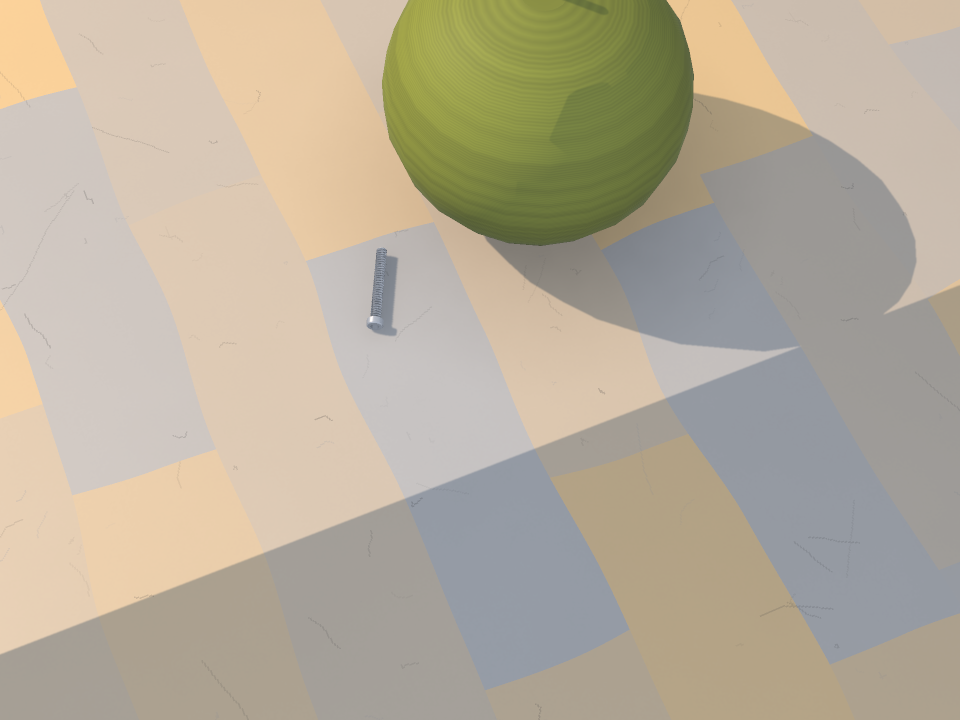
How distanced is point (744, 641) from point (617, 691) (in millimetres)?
34

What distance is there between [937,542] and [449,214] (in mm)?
151

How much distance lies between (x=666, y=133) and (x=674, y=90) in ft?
0.036

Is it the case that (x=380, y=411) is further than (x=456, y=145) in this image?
Yes

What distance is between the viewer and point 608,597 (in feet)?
1.209

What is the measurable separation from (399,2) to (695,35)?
3.63 inches

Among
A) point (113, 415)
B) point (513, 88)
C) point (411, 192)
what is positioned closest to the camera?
point (513, 88)

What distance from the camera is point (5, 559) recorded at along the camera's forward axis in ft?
1.221

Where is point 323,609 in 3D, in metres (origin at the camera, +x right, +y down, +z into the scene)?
(-0.039, 0.062, 0.367)

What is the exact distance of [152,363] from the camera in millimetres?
399

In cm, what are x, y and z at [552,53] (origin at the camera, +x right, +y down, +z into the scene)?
(1.7, -7.4, 35.6)

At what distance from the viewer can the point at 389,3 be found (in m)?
0.460

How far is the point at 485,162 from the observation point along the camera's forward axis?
0.365 metres

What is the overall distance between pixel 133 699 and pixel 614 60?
193 mm

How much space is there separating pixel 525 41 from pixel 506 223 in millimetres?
48

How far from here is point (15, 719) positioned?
1.158 ft

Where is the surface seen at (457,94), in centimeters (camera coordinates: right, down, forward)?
(-0.5, -6.5, 36.1)

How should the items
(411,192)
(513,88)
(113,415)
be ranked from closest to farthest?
(513,88), (113,415), (411,192)

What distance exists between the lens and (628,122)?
0.363 metres

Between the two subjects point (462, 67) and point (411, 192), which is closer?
point (462, 67)

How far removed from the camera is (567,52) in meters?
0.356

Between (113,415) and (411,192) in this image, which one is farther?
(411,192)

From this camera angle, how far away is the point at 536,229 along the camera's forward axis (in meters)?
0.380
